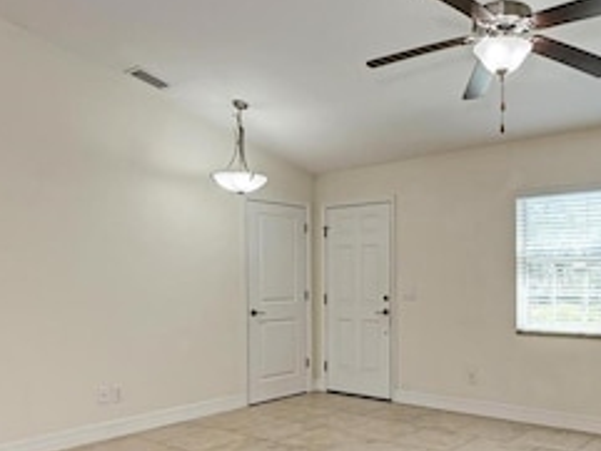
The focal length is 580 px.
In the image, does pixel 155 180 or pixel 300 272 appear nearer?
pixel 155 180

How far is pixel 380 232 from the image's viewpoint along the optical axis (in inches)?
239

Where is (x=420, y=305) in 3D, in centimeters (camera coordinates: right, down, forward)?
(126, 82, 565)

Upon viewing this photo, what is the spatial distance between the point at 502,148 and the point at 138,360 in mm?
3673

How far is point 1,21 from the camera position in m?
4.75

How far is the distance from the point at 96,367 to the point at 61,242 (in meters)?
1.02

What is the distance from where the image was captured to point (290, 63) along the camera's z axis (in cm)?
433

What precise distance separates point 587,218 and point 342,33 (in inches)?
95.9

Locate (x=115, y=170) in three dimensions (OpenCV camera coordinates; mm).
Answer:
(-1395, -410, 5232)

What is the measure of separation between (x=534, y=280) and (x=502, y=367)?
0.85 m

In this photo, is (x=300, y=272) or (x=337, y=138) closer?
(x=337, y=138)

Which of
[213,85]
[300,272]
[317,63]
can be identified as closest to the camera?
[317,63]

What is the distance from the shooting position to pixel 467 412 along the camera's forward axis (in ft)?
16.8

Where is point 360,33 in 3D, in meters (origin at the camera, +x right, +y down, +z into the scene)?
(0.43, -1.18, 3.73)

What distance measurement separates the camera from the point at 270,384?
20.2 ft

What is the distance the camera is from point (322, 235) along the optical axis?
667cm

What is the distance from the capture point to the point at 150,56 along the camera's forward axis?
474 cm

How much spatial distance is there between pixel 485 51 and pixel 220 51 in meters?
2.41

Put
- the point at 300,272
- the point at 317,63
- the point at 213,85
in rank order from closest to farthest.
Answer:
the point at 317,63 → the point at 213,85 → the point at 300,272

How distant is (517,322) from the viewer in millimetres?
4794

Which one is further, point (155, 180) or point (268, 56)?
point (155, 180)

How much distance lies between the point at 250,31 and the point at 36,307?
260 cm

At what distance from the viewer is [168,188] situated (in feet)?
18.1
